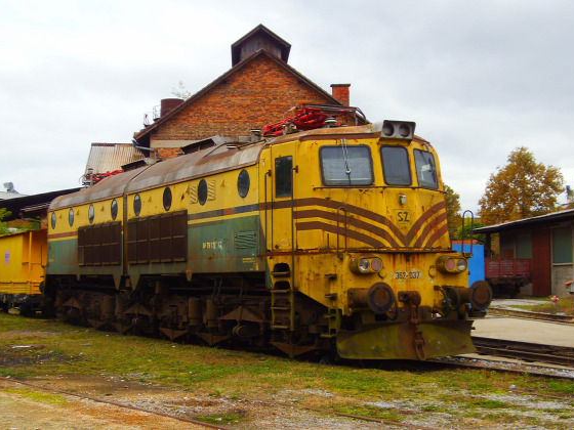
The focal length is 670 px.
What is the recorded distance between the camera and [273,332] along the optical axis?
11462 mm

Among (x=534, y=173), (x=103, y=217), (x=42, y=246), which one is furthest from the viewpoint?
(x=534, y=173)

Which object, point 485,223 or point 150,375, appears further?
point 485,223

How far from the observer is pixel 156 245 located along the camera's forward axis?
14.1 m

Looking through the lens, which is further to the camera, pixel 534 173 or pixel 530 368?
pixel 534 173

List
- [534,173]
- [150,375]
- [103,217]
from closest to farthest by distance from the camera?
[150,375]
[103,217]
[534,173]

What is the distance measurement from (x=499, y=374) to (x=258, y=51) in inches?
1031

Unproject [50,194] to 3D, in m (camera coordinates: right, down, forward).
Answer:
(-12.16, -1.08, 34.40)

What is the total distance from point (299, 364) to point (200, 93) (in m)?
24.7

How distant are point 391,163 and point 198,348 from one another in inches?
204

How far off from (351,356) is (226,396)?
235 cm

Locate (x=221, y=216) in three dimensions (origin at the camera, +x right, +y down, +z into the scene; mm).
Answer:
(-1178, 27, 12076)

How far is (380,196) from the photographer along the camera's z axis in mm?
10119

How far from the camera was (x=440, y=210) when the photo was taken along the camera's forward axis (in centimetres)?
1077

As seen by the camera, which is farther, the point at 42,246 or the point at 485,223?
the point at 485,223

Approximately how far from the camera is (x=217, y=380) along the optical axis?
8973 mm

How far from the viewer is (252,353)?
11.6 meters

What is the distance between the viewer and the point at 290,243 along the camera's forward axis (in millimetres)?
10430

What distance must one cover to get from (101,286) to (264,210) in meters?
8.14

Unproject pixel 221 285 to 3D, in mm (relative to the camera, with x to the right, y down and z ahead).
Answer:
(-1223, 1318, 12537)

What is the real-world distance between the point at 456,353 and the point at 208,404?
4315 millimetres

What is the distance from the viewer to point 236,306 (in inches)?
478

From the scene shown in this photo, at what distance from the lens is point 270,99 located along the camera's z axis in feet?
110
